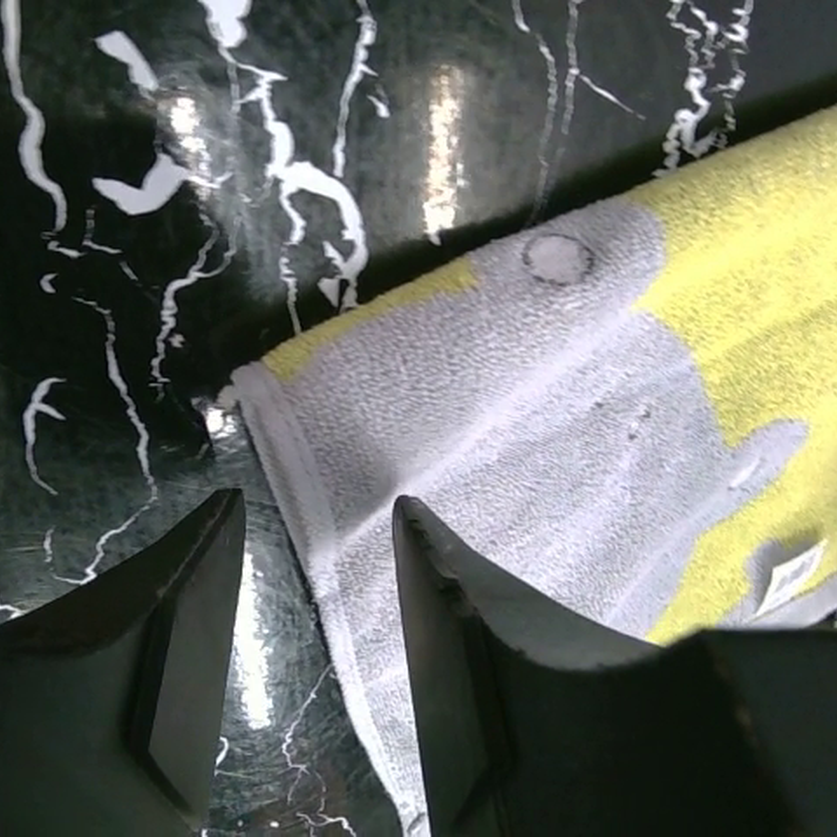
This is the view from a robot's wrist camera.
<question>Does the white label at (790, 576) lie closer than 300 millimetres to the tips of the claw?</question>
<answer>yes</answer>
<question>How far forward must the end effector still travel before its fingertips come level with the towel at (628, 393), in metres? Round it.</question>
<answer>0.05 metres</answer>
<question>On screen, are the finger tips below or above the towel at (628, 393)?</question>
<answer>below</answer>
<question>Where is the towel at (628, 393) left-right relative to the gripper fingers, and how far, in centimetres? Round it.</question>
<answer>right 9 centimetres</answer>
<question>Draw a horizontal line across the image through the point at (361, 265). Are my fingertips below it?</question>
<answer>yes</answer>
